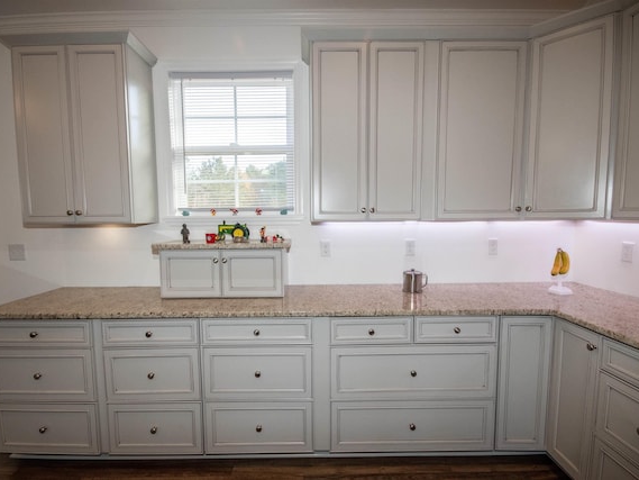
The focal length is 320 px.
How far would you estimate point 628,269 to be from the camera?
2156 mm

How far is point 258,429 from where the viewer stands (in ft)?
6.28

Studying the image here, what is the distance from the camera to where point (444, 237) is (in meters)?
2.50

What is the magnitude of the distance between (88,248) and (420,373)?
255 cm

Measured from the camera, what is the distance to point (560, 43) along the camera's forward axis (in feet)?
6.58

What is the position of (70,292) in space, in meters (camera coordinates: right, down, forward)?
(-1.81, 0.38, 2.25)

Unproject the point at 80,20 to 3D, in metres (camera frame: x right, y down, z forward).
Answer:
(-1.73, -1.58, 2.24)

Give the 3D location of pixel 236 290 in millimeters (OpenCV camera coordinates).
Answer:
(-557, 337, 2105)

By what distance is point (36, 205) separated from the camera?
80.3 inches

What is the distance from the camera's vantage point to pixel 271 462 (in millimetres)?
1971

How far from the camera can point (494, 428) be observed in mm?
1969

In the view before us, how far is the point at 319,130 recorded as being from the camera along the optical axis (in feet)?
6.83

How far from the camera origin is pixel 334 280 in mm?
2484

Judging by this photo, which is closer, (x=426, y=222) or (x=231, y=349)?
(x=231, y=349)

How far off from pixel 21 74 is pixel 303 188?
6.38 ft

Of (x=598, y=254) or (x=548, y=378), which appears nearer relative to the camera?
(x=548, y=378)

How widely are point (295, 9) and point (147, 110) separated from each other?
128 centimetres

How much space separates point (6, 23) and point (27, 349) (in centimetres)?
232

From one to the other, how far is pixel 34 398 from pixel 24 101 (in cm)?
185

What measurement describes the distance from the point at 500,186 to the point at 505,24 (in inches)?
48.4
